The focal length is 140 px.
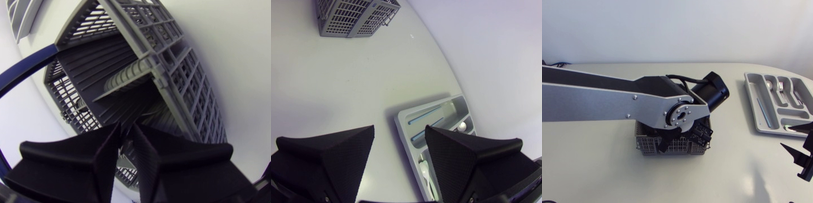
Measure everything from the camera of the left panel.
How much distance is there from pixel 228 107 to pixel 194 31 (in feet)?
0.389

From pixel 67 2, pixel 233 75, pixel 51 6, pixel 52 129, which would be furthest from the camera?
pixel 52 129

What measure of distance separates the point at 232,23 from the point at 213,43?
1.48 inches

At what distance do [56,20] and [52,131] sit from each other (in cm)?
52.1

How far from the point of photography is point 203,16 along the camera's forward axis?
126mm

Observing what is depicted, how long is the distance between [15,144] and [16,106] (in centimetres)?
18.0

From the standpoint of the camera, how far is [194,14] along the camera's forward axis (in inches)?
5.10

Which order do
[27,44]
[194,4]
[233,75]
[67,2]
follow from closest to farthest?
[194,4] < [233,75] < [67,2] < [27,44]

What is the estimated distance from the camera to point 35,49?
36.4 cm

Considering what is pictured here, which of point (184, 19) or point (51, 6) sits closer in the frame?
point (184, 19)

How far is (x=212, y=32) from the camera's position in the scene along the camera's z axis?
13.2 centimetres

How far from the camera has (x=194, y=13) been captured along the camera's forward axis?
12.9 cm

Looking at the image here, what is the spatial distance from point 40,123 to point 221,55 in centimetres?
70.4

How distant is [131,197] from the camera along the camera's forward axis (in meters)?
0.712

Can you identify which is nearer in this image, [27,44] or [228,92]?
[228,92]

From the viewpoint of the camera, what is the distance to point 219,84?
161 mm

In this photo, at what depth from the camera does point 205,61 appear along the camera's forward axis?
155mm

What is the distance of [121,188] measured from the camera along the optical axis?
2.210ft

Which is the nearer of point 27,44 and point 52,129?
point 27,44

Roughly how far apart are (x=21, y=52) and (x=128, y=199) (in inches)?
42.07

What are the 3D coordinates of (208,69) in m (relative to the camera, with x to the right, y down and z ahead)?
(0.097, -0.040, 0.159)

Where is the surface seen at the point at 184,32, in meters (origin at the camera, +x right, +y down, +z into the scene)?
(0.063, -0.085, 0.149)

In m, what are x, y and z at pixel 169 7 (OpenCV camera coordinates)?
(0.045, -0.116, 0.139)
